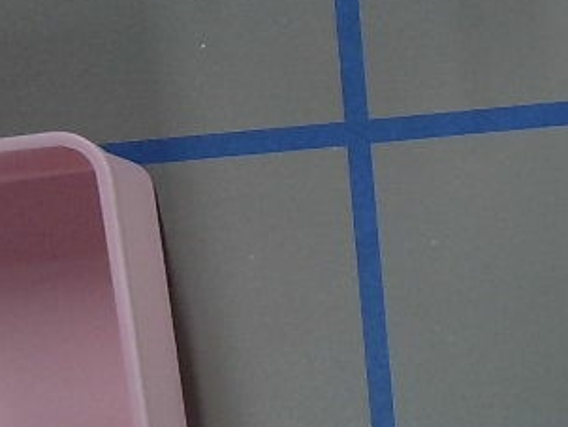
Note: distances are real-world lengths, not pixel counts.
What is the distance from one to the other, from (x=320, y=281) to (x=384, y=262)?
0.028 m

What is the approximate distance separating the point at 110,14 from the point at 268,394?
172 mm

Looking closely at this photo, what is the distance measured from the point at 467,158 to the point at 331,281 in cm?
7.7

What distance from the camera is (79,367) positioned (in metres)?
0.375

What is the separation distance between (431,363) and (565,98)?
0.126 meters

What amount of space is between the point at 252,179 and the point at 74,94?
81 mm

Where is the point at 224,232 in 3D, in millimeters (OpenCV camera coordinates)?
(-25, 8, 370)

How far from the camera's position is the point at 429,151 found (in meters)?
0.363

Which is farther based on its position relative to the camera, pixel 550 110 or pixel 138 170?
pixel 550 110

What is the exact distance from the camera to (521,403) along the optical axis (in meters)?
0.369

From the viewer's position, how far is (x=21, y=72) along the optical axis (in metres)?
0.369

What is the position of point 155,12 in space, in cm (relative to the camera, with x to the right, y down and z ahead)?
(-5.3, -8.3, 36.4)

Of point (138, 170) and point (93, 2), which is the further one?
point (93, 2)

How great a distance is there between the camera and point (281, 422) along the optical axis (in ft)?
1.230

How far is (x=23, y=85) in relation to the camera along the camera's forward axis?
0.369 m

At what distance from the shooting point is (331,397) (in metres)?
0.373

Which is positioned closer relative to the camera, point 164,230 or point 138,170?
point 138,170

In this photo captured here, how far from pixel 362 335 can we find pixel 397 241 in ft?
0.141

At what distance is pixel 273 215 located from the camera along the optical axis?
36.8cm

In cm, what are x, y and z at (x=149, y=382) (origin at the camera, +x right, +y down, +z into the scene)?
(-4.3, 5.5, 28.9)

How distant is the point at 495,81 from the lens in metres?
0.359
